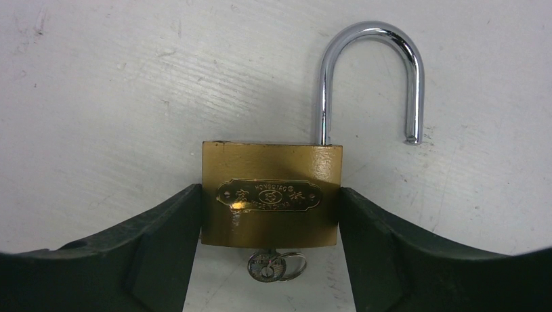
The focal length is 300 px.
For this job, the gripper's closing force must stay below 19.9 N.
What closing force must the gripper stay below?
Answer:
19.9 N
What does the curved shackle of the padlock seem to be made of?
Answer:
Shiny silver metal
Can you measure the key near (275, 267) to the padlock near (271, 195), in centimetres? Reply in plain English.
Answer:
It comes to 4.5 centimeters.
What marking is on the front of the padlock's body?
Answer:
A framed emblem with lettering
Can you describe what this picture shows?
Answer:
An open padlock with its shackle raised sits between two black gripper fingers over a pale, scuffed surface.
